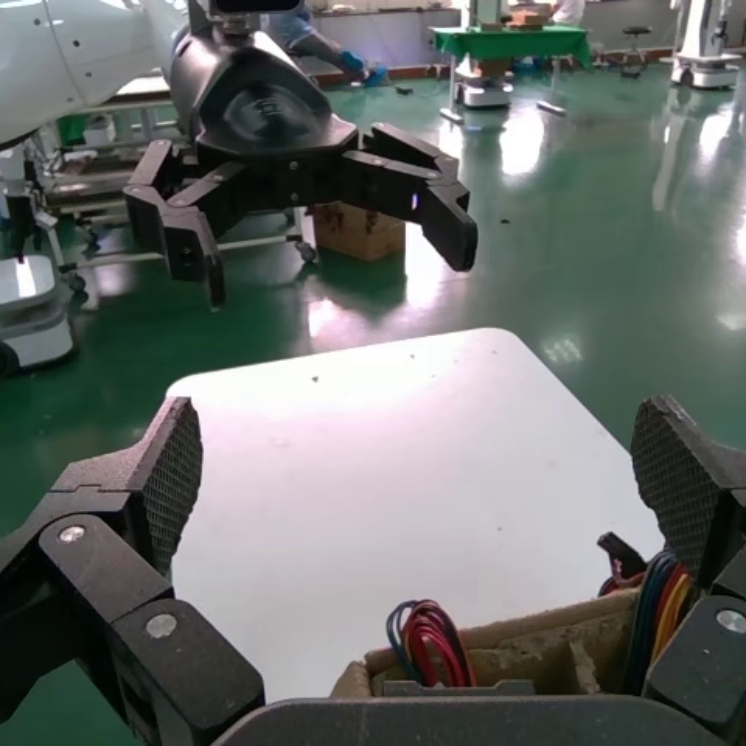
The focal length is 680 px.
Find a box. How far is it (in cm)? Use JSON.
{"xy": [362, 233], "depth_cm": 309.2}
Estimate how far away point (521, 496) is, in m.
0.806
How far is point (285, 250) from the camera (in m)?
3.317
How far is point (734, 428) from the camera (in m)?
2.061
